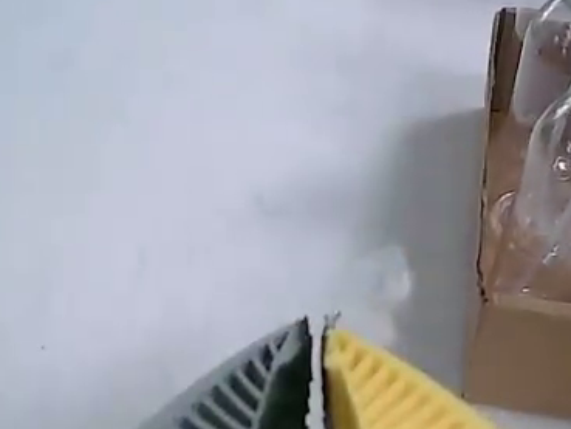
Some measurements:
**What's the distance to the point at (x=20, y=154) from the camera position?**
29 centimeters

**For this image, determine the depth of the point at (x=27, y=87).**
32 centimeters

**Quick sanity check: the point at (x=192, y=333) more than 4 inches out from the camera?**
yep

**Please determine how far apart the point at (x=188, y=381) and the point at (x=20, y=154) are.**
13 centimeters

